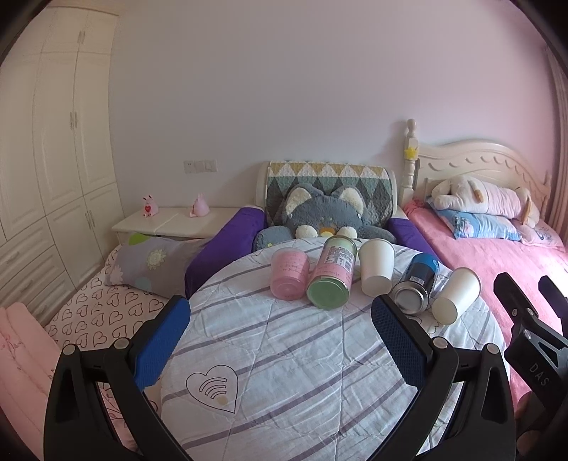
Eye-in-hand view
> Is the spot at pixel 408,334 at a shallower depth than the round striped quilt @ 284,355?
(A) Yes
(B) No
A
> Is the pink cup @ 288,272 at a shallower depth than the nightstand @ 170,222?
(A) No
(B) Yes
B
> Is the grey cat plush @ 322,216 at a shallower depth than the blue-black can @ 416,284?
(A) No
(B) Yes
A
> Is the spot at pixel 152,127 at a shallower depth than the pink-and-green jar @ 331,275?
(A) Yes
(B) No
B
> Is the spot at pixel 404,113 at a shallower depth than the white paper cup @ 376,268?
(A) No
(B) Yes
A
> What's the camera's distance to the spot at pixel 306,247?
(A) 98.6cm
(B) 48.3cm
B
